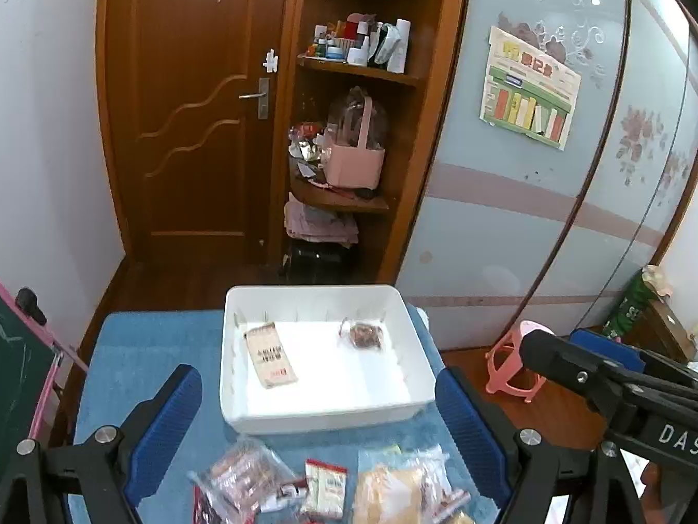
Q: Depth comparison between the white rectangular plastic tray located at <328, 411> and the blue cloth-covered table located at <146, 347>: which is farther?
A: blue cloth-covered table
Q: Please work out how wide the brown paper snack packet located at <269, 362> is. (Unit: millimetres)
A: 63
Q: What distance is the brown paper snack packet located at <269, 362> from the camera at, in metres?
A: 0.517
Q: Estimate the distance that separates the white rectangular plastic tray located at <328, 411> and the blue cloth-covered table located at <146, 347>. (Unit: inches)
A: 13.9
